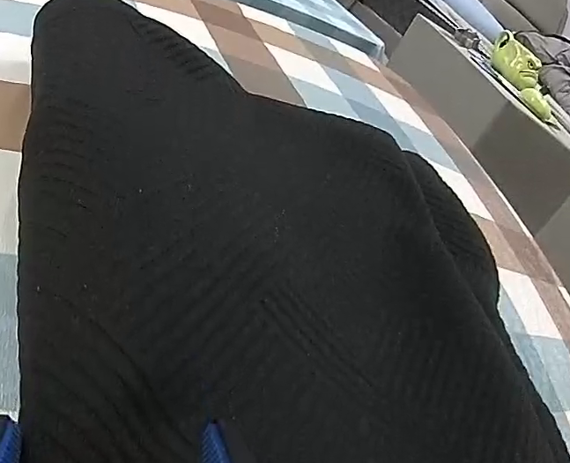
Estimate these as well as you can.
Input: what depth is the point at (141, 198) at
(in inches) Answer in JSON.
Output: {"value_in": 7.8}
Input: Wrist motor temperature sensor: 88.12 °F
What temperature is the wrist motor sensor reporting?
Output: 88.12 °F
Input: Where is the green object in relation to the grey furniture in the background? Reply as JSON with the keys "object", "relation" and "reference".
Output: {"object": "green object", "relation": "on", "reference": "grey furniture"}
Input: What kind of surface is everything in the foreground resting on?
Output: It is a surface covered in a checked pattern of blue, brown and white.
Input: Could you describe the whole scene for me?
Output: A black piece of ribbed fabric lies spread over a checked cloth in blue, brown and white, filling most of the view. Two blue tips, probably the gripper's, poke in at the bottom edge. In the upper right, a shiny green object and some other items sit on a grey piece of furniture.
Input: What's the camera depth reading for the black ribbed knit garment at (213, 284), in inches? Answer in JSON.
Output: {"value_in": 7.5}
